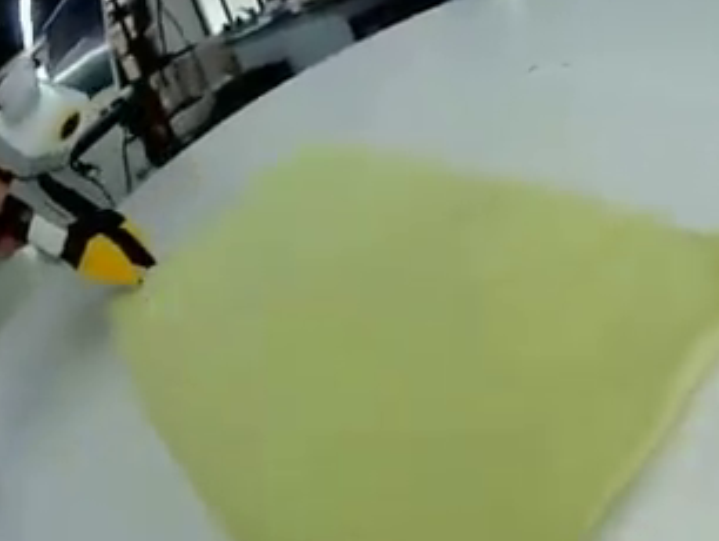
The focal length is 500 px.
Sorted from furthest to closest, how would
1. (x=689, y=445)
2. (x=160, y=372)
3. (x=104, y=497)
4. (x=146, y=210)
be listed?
(x=146, y=210) → (x=160, y=372) → (x=104, y=497) → (x=689, y=445)

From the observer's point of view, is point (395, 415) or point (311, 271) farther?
point (311, 271)

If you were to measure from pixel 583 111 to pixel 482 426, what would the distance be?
0.836ft

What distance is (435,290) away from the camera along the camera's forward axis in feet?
0.72

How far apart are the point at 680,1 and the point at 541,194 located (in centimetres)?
55.4

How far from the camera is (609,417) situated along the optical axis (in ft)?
0.46

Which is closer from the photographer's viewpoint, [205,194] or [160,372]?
[160,372]

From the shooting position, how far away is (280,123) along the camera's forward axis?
0.57 m

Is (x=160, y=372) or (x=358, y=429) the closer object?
(x=358, y=429)

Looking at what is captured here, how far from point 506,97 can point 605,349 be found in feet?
0.92

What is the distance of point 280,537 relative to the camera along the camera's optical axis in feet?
0.52

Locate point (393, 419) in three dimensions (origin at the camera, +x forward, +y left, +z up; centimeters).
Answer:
(17.7, -1.1, -5.4)

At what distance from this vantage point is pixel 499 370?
0.17 m

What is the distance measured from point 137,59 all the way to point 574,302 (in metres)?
3.21

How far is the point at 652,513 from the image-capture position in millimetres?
110

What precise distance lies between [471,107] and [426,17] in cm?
55.4

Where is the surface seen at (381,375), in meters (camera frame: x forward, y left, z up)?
(0.197, -0.008, -0.041)

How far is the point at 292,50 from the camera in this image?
242.9 centimetres

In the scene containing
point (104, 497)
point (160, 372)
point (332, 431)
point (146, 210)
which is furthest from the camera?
point (146, 210)

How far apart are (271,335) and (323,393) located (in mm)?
59

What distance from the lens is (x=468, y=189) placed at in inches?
10.98

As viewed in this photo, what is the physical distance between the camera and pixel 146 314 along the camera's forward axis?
1.111 ft

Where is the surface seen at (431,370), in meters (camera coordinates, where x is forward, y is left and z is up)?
(0.187, -0.027, -0.038)
